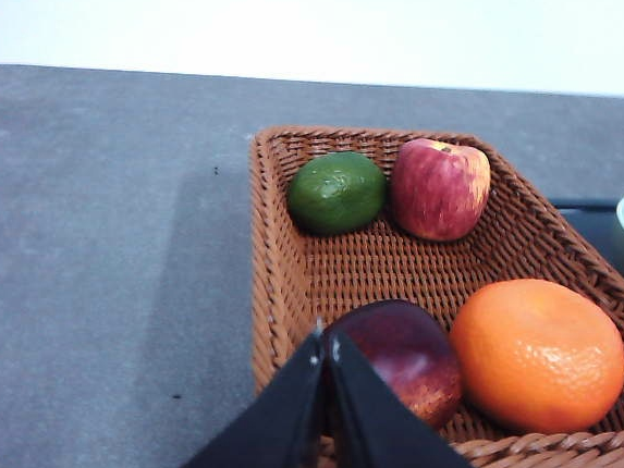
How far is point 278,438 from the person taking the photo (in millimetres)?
80

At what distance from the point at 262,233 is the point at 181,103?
0.385m

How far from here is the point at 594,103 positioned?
73.6 cm

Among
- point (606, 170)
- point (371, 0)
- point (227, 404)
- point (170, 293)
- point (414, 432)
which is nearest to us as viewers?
point (414, 432)

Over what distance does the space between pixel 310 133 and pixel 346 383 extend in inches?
12.61

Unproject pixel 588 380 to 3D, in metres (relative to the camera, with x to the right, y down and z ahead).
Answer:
(0.114, 0.061, 0.202)

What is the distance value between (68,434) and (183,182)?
0.249 m

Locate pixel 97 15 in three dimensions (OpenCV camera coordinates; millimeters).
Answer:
(-271, -277, 637)

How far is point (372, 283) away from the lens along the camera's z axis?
1.077 ft

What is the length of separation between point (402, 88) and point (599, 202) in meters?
0.353

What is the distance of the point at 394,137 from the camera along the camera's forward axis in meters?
0.407

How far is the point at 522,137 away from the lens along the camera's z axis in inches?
23.53

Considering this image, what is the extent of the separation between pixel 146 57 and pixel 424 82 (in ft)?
1.284

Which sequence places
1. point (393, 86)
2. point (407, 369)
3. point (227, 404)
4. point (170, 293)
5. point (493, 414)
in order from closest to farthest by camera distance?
point (407, 369) → point (493, 414) → point (227, 404) → point (170, 293) → point (393, 86)

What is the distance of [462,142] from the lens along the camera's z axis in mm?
409

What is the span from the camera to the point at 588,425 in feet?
0.682

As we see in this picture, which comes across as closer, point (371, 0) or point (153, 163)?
point (153, 163)

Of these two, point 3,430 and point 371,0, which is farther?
point 371,0

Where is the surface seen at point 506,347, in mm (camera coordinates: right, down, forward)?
(85, 50, 214)

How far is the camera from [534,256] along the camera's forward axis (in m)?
0.313

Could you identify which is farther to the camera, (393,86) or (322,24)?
(393,86)

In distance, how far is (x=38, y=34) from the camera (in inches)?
25.34

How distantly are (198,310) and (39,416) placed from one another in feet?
0.321
